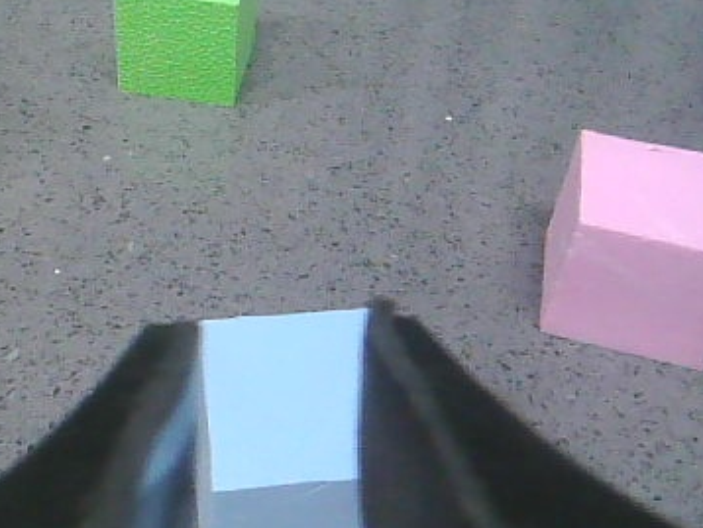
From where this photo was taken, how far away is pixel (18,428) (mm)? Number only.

336

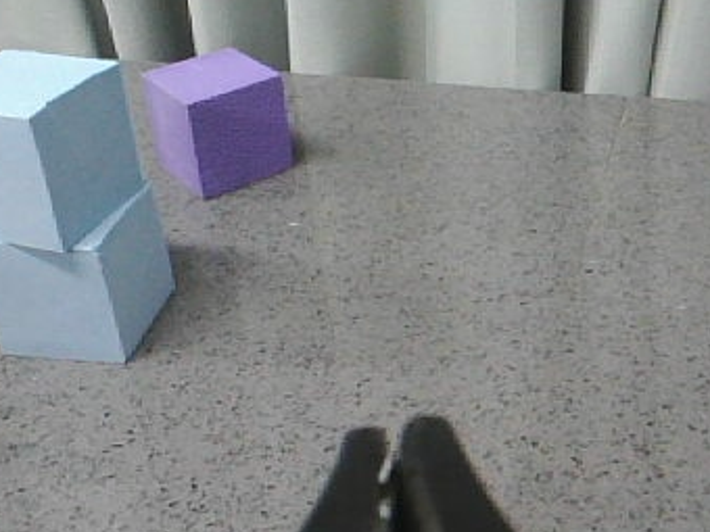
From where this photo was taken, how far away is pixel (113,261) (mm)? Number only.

448

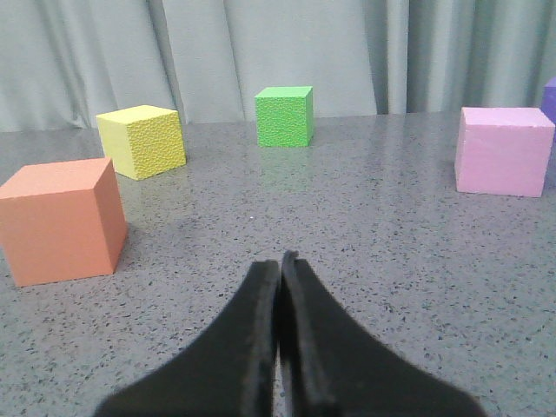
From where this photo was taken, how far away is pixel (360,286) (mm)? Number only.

253

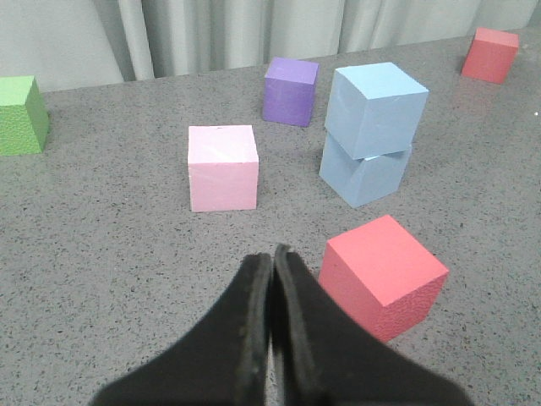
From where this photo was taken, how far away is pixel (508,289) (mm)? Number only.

351

